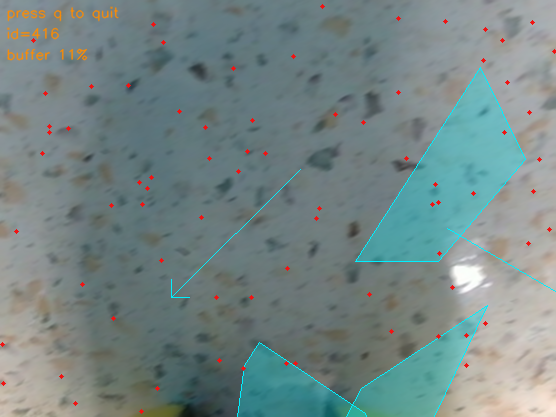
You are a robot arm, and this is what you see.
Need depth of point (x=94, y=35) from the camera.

The camera is 7.1 centimetres from point (x=94, y=35).

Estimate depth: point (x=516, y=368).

It's 8.6 centimetres away.

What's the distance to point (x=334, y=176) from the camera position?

Roughly 7.6 centimetres from the viewpoint.

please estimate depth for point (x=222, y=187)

I'd estimate 7.7 centimetres.

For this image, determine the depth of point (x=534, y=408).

Around 8.8 centimetres.

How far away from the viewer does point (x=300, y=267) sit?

The camera is 8.1 centimetres from point (x=300, y=267).

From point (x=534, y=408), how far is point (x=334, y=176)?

I get 5.3 centimetres.

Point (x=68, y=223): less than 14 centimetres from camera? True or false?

true

